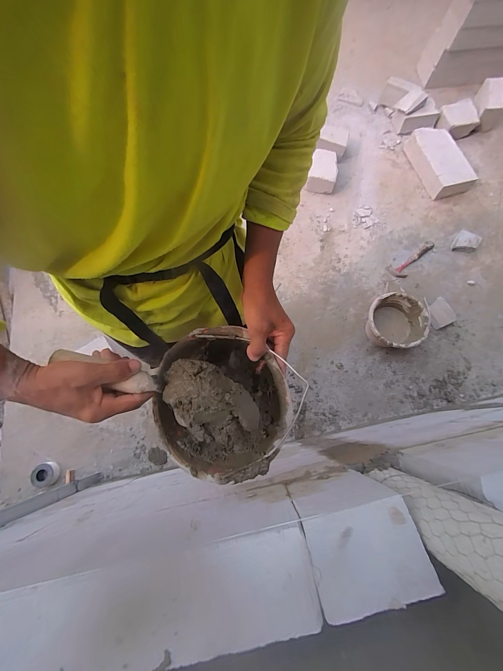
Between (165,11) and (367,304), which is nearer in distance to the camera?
(165,11)

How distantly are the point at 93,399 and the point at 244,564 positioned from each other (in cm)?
25.7

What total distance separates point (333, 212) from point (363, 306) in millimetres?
572

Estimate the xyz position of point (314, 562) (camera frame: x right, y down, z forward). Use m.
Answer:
(0.071, 0.256, 0.310)

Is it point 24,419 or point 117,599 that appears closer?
point 117,599

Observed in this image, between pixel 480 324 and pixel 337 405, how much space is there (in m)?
0.830

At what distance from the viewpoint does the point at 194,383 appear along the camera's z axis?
330 millimetres

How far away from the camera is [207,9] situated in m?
0.134

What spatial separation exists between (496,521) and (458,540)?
0.131 ft

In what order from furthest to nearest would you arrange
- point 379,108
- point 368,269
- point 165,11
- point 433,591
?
point 379,108, point 368,269, point 433,591, point 165,11

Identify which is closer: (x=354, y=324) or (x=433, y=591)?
(x=433, y=591)

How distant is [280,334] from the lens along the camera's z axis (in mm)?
395

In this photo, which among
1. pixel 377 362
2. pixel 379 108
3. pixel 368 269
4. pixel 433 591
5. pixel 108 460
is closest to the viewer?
pixel 433 591

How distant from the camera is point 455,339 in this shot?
4.317ft

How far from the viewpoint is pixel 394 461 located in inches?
20.82

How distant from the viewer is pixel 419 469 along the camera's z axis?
46.6 centimetres

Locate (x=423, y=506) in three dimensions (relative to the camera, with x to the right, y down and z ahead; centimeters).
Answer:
(20.9, 20.7, 33.3)

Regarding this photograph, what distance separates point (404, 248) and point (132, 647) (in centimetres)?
169.8

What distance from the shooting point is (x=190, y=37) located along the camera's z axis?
0.139 meters

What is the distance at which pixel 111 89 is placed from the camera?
0.475 ft

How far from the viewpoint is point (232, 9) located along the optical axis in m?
0.140

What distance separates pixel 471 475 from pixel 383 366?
993 millimetres

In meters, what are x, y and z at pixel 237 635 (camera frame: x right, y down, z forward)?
(-0.015, 0.322, 0.295)
